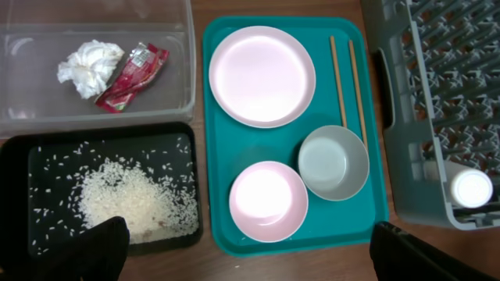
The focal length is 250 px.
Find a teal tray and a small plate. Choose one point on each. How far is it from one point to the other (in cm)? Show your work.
Teal tray: pixel (339, 222), depth ≈ 43.9 cm
Small plate: pixel (261, 71), depth ≈ 45.5 cm
Offset across the image ≈ 29.8 cm
Depth offset = 45.5 − 43.9 = 1.6 cm
Straight-line distance = √(offset across the image² + depth offset²) = √(29.8² + 1.6²) = 29.8 cm
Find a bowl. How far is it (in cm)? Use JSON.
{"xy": [268, 196], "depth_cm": 41.8}
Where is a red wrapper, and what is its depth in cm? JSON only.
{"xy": [146, 59], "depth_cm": 42.1}
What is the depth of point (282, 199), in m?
0.416
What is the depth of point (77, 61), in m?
0.376
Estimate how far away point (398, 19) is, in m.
0.428
